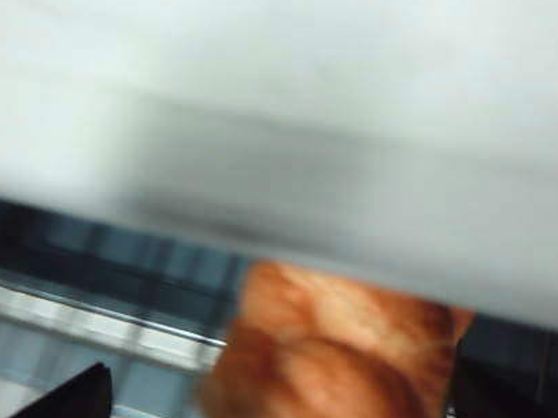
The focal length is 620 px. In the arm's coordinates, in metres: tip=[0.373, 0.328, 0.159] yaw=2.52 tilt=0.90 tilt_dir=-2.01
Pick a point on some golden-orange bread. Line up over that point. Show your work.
Golden-orange bread: at (320, 396)
Where the gripper would land: (285, 382)
Error right in the picture ≈ 0.007 m
Error up in the picture ≈ -0.003 m
Picture right, in the arm's axes = (cos(yaw), sin(yaw)) = (cos(2.52), sin(2.52)) = (-0.813, 0.582)
Picture up, in the arm's axes = (-sin(yaw), cos(yaw)) = (-0.582, -0.813)
Move = error right * picture right + error up * picture up = 0.007 * (-0.813, 0.582) + (-0.003) * (-0.582, -0.813) = (-0.004, 0.007) m
Target = tip + move = (0.373, 0.328) + (-0.004, 0.007) = (0.369, 0.335) m
Distance to move = sqrt((-0.004)^2 + 0.007^2) = 0.008 m
Already lined up (within 0.02 m)? 0.008 < 0.02, so yes
